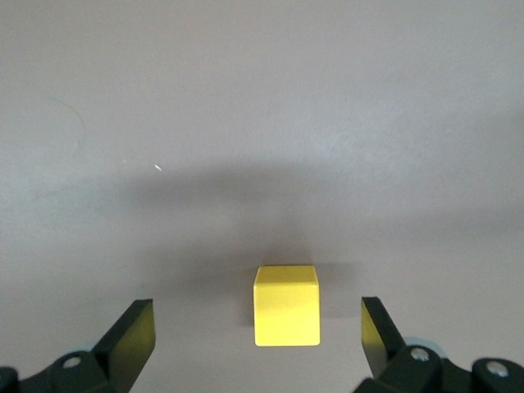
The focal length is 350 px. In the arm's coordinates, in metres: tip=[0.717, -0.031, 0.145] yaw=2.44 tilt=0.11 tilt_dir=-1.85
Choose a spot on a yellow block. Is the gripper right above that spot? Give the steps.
Yellow block: pixel (285, 290)
Spot straight below the gripper: (274, 242)
Gap right in the picture ≈ 0.011 m
Gap up in the picture ≈ -0.026 m
Picture right, in the arm's axes = (cos(yaw), sin(yaw)) = (cos(2.44), sin(2.44)) = (-0.764, 0.645)
Picture up, in the arm's axes = (-sin(yaw), cos(yaw)) = (-0.645, -0.764)
Move = gap right * picture right + gap up * picture up = 0.011 * (-0.764, 0.645) + (-0.026) * (-0.645, -0.764) = (0.008, 0.027) m
New position = tip + move = (0.717, -0.031) + (0.008, 0.027) = (0.725, -0.004) m
Length of the move = sqrt(0.008^2 + 0.027^2) = 0.028 m
Lined up (within 0.02 m)? 0.028 >= 0.02, so no
